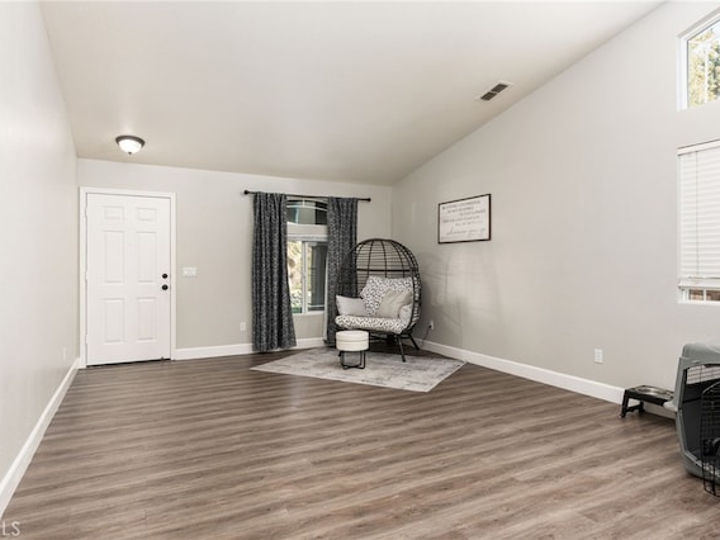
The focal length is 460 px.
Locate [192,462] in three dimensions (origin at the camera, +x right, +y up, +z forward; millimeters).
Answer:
(-923, -1055, 2498)

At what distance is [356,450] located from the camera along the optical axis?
8.77 ft

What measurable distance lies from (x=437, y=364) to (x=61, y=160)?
4.07 meters

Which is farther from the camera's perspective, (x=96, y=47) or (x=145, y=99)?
(x=145, y=99)

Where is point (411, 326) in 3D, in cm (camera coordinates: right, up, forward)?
(60, -67, 543)

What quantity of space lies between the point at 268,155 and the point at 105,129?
1645mm

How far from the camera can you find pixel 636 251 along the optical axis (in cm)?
360

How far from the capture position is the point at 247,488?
7.19ft

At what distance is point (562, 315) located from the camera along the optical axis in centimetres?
420

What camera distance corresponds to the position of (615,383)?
12.3 feet

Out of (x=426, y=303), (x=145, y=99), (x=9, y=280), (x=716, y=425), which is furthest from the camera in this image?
(x=426, y=303)

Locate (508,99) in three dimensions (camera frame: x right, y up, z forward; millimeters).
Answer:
(1475, 1691, 4573)

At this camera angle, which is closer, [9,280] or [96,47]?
[9,280]

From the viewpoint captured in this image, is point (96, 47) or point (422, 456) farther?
point (96, 47)

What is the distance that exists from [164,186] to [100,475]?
3.71 meters

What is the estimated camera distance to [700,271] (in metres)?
3.23

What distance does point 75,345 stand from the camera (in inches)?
182

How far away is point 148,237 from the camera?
520cm

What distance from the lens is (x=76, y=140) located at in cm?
447

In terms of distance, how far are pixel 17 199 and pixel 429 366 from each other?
391 centimetres

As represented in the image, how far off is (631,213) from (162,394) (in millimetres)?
4090

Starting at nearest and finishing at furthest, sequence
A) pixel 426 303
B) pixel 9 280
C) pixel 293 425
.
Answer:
pixel 9 280 → pixel 293 425 → pixel 426 303

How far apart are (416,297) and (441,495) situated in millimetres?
3485
